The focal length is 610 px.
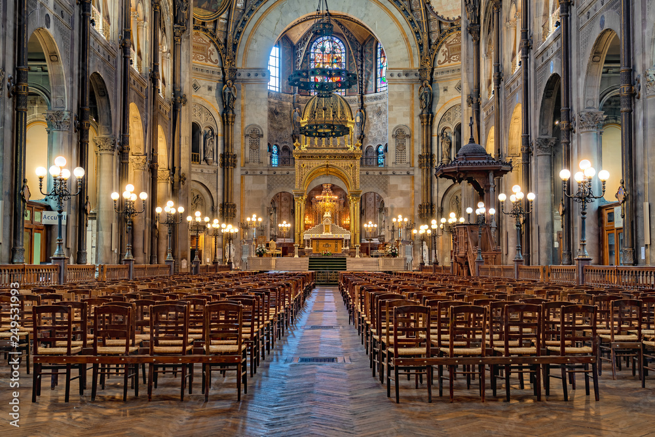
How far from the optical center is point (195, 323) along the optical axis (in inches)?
374

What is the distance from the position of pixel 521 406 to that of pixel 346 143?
4556cm

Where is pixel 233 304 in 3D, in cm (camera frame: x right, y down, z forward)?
(-118, 109, 771)

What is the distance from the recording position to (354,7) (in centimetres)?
5562

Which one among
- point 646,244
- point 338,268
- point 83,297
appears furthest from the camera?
point 338,268

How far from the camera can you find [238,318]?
25.6 feet

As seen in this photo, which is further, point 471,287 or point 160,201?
point 160,201

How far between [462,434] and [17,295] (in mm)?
7284

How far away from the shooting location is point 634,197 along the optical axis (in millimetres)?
20797

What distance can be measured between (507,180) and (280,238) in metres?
27.4

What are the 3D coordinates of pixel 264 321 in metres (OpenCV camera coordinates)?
(-1.19, 1.96, 11.69)

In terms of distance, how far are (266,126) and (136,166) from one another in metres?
21.8

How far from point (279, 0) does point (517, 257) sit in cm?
3762

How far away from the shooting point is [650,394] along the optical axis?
310 inches

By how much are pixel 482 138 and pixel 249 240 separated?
21557 mm

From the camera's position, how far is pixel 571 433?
19.9ft

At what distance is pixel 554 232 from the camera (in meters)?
33.9

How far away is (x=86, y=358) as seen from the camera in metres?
7.46

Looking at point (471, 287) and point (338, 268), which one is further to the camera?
point (338, 268)

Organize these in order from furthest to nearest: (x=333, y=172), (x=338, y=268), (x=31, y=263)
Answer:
(x=333, y=172) > (x=338, y=268) > (x=31, y=263)

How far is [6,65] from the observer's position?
1916cm

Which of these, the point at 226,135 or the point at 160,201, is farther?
the point at 226,135

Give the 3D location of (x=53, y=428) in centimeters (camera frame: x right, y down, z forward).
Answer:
(-277, 212, 619)
